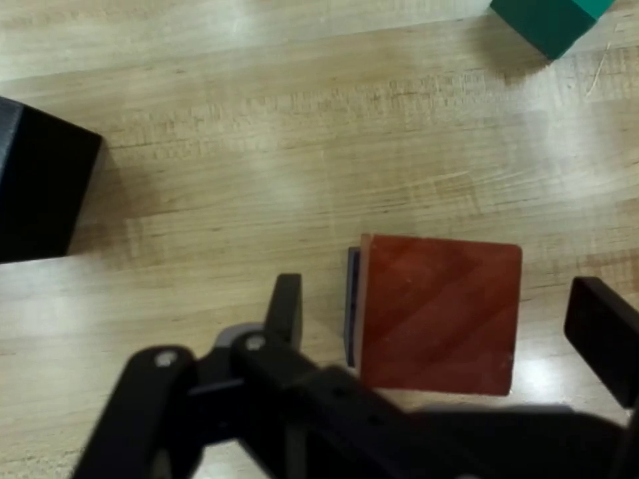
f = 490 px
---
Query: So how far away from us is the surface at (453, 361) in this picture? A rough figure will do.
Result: 0.16 metres from the camera.
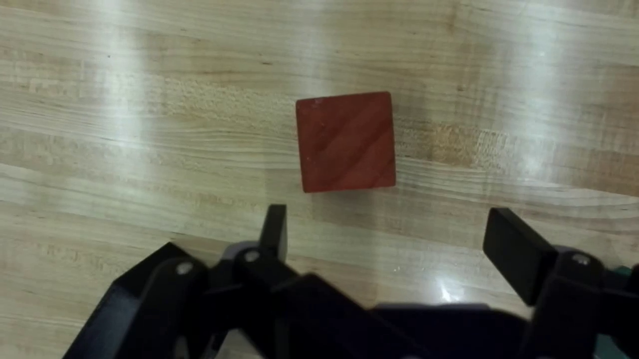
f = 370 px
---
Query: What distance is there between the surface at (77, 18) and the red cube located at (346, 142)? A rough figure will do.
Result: Just about 0.20 metres.
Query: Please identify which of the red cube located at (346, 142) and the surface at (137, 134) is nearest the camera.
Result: The nearer one is the red cube located at (346, 142).
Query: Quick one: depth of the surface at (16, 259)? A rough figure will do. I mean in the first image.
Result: About 0.22 metres from the camera.
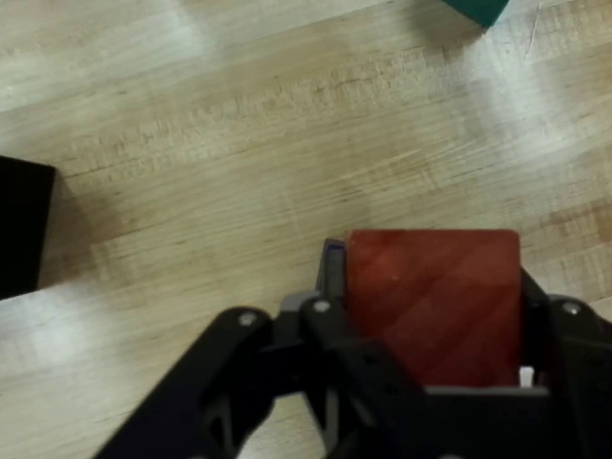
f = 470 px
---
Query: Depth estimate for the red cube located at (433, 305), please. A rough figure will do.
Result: 0.13 metres.
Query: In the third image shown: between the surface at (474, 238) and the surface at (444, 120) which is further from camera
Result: the surface at (444, 120)
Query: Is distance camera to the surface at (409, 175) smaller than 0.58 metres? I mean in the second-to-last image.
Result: Yes.
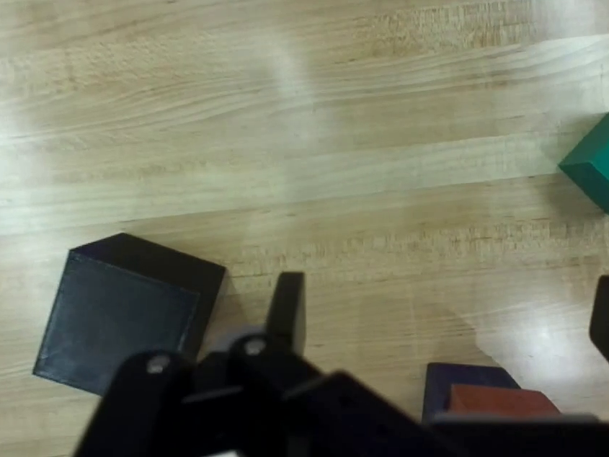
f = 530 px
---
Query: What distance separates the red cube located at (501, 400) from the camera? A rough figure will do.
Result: Approximately 0.27 metres.
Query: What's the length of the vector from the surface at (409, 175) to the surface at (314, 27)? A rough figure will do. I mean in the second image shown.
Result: Best guess: 0.11 metres.
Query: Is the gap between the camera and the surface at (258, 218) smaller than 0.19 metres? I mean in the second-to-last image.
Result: No.
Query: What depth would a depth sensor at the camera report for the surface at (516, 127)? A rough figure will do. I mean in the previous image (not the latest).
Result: Its depth is about 0.24 metres.
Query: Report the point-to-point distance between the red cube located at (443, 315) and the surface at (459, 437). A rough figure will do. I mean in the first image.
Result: That's roughly 0.07 metres.
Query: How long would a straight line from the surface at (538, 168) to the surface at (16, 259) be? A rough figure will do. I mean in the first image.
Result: approx 0.25 metres
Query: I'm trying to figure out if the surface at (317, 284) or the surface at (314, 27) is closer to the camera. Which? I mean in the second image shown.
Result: The nearer one is the surface at (317, 284).
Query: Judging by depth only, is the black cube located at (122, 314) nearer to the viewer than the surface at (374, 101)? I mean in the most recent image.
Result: Yes.
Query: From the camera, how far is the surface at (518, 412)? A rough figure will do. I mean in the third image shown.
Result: The surface at (518, 412) sits about 0.09 metres away.
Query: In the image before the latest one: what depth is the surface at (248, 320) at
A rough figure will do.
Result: Roughly 0.11 metres.
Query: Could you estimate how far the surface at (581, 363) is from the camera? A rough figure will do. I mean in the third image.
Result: About 0.09 metres.
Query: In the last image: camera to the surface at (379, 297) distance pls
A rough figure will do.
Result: About 0.33 metres from the camera.
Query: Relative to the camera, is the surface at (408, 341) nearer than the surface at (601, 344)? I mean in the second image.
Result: Yes.
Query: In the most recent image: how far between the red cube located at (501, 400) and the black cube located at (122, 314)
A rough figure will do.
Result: approx 0.20 metres
